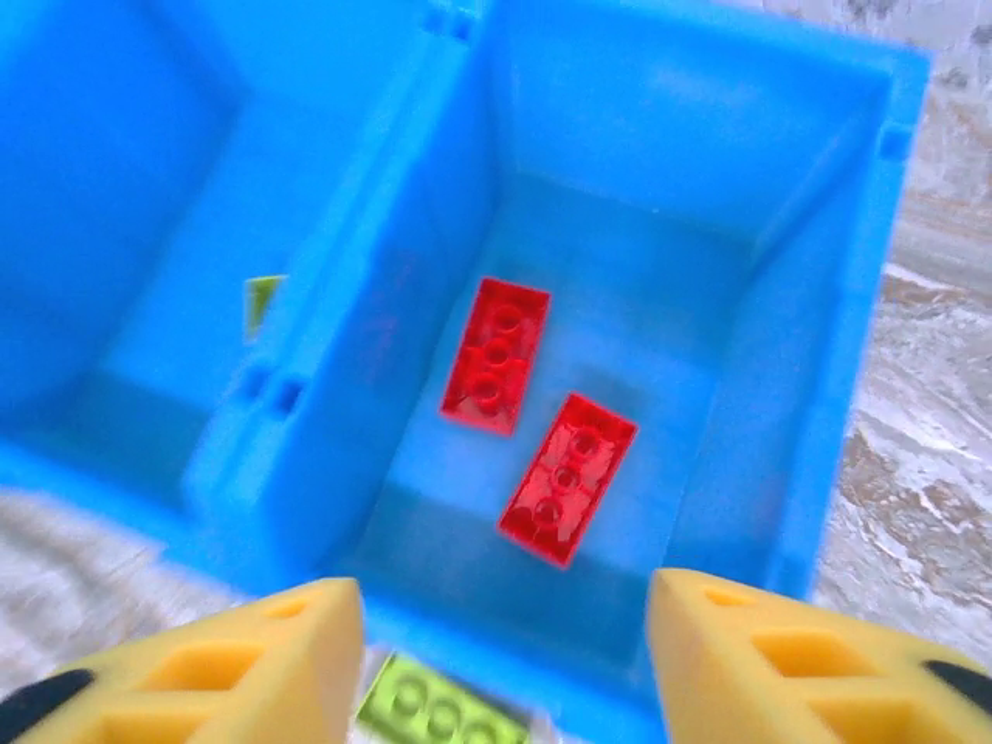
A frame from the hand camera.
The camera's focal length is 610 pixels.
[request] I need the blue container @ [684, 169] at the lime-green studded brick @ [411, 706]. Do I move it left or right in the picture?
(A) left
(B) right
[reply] A
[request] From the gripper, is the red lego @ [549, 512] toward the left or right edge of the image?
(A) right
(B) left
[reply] A
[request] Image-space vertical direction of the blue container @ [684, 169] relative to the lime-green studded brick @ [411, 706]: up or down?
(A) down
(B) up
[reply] B
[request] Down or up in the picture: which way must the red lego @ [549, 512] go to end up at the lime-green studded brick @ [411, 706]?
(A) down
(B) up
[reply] A
